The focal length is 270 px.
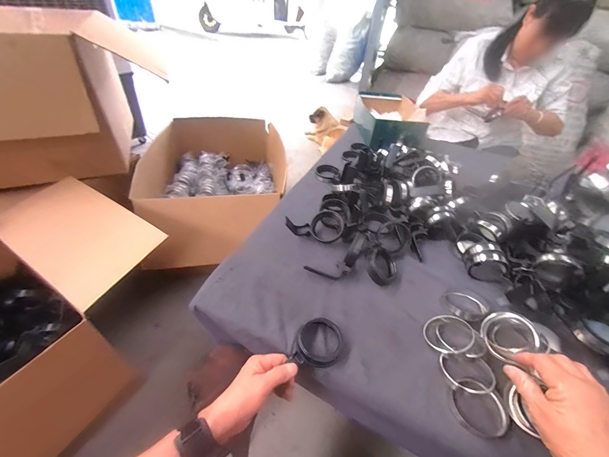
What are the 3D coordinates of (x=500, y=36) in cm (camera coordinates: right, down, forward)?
(77.8, -75.8, 108.4)

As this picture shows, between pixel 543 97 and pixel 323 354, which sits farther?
pixel 543 97

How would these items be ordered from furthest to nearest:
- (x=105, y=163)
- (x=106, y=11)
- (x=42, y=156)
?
(x=106, y=11), (x=105, y=163), (x=42, y=156)

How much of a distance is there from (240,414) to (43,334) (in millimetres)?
689

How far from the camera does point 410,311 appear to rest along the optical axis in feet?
1.583

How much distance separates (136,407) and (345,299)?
0.685 m

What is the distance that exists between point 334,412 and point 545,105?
55.11 inches

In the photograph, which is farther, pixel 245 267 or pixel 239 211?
pixel 239 211

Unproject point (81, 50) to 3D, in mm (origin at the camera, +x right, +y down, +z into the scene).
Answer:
(-546, -435, 671)

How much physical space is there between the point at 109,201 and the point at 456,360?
101.0 centimetres

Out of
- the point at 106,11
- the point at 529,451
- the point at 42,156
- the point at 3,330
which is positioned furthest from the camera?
the point at 106,11

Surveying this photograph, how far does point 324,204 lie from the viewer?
63.6cm

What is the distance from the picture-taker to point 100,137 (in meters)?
0.872

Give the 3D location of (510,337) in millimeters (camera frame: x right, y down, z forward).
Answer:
(332, 176, 441)

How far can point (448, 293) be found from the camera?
1.671 feet

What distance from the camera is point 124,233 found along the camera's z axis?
0.948 m

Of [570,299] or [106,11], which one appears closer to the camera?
[570,299]

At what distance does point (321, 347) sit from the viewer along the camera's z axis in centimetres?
41.7

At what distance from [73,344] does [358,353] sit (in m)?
0.534

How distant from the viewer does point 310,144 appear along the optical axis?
2.074 m

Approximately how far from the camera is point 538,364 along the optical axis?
1.011ft

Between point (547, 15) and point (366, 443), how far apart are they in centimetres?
141.1

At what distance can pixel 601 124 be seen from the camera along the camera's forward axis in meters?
1.735
